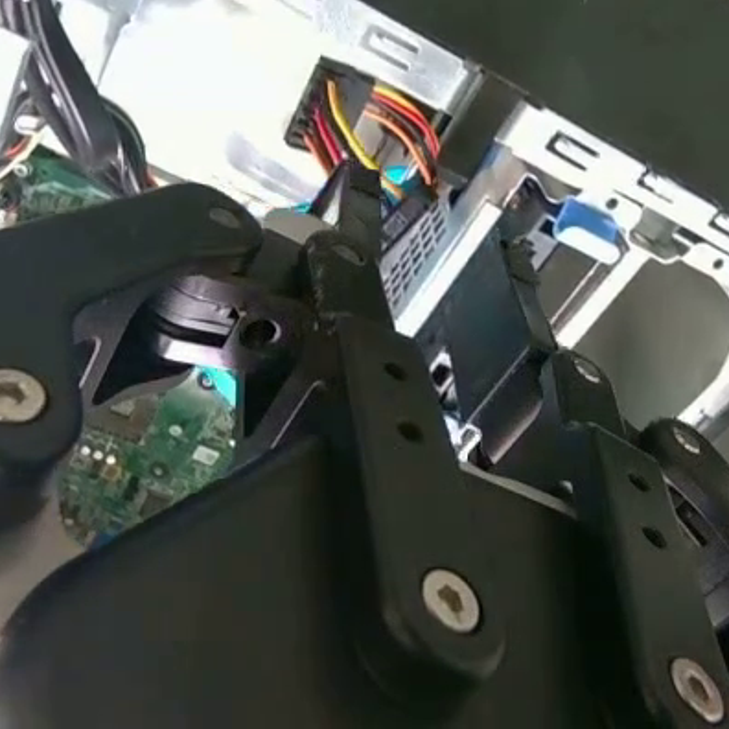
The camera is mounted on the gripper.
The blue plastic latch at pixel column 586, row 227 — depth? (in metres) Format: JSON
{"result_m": 0.180}
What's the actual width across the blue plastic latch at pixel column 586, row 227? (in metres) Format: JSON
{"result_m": 0.011}
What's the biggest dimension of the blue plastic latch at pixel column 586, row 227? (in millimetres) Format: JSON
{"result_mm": 17}
